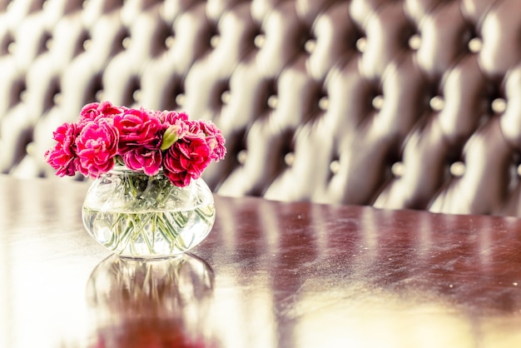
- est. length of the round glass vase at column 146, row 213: 4.9 inches
